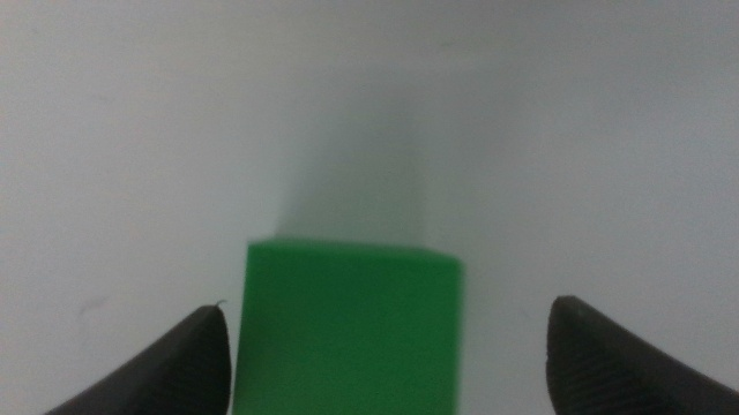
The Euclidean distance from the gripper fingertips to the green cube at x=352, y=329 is 1.7 cm.
